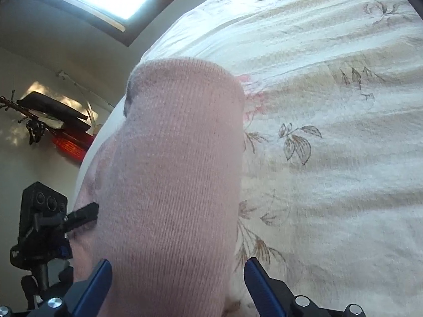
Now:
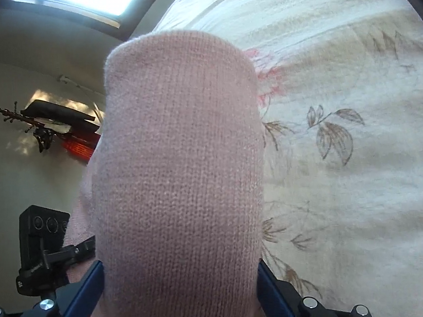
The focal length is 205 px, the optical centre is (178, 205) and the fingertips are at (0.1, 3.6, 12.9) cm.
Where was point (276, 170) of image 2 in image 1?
[251, 167]
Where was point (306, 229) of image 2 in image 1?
[272, 210]
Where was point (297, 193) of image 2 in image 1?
[266, 184]
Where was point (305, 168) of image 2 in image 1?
[273, 166]
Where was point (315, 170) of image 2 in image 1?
[280, 168]
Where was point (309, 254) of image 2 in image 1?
[273, 228]
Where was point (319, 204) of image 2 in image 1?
[282, 192]
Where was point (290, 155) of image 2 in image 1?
[262, 156]
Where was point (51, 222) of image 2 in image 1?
[51, 200]
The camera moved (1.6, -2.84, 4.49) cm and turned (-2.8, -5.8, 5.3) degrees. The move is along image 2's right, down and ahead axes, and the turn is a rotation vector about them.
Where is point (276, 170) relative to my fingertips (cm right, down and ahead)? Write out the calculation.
Same point in image 1: (251, 167)
Lens distortion: noticeable, but triangulation still works here
Without the rotation = (251, 167) rotated by (2.8, 5.8, -5.3) degrees = (272, 147)
Disparity in y = 147 - 170 = -23 px
Pixels from centre = 147 - 205 = -58 px
Depth = (focal length × move down - pixels from centre × move ahead) / disparity = (205 × (-2.84) - (-58) × 4.49) / (-23) = (-582.2 - (-260.42)) / (-23) = -321.78 / (-23) = 14.0 cm
Right of the camera ≈ 7.3 cm
Down from the camera ≈ -2.6 cm
From the fingertips = (right, down, depth) - fingertips = (7.3, -2.6, 14.0) - (0.1, 3.6, 12.9) = (7.2, -6.2, 1.1) cm
Between the fingers? no
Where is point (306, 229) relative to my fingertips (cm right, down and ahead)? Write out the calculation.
Same point in image 1: (272, 210)
Lens distortion: too large to triangulate
Depth ≈ 11.4 cm
Right of the camera ≈ 8.3 cm
Down from the camera ≈ 1.6 cm
From the fingertips = (right, down, depth) - fingertips = (8.3, 1.6, 11.4) - (0.1, 3.6, 12.9) = (8.2, -2.0, -1.5) cm
Between the fingers? no
